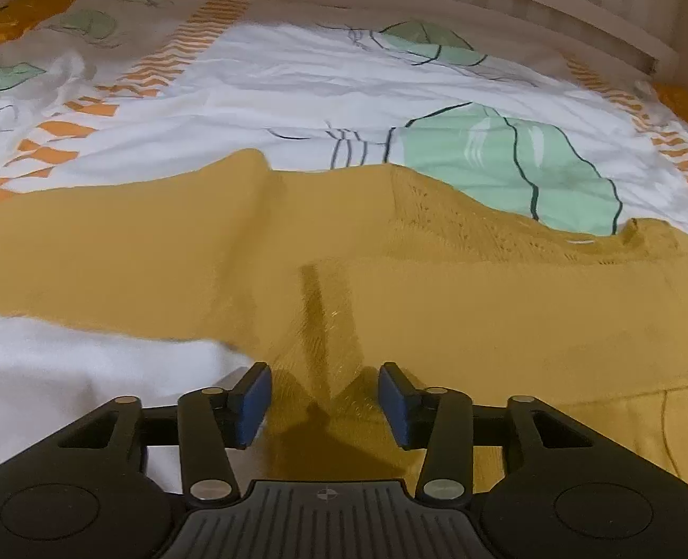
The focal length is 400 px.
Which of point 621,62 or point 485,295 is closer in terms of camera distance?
point 485,295

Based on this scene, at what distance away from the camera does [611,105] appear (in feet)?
1.894

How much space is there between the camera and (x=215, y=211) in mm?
207

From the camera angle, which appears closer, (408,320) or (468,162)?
(408,320)

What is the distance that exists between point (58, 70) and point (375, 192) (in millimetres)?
472

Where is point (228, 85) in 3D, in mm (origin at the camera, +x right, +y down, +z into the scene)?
(-117, -200, 356)

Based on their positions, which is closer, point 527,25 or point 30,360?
point 30,360

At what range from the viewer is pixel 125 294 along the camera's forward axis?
166mm

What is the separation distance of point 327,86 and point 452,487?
0.413m

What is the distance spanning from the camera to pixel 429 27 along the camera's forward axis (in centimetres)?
70.8

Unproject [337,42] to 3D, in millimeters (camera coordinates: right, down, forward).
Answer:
(-8, -399, 578)

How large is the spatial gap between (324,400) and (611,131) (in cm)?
60.6

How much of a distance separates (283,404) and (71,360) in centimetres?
9.6

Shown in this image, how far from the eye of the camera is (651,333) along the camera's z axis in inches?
7.09

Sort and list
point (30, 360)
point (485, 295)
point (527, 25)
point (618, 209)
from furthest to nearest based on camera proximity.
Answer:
point (527, 25) > point (618, 209) > point (485, 295) > point (30, 360)

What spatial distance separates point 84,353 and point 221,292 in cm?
7.0

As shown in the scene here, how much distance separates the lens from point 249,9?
2.153 ft

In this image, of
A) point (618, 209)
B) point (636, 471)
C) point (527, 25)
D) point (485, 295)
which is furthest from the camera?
point (527, 25)

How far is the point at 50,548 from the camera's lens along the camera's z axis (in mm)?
35

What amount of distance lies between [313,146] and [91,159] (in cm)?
17.9

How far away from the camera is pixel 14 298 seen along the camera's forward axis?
153 mm

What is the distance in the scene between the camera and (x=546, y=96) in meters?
0.468

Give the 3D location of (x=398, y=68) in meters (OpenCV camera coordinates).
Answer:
(0.078, -0.296, 0.493)
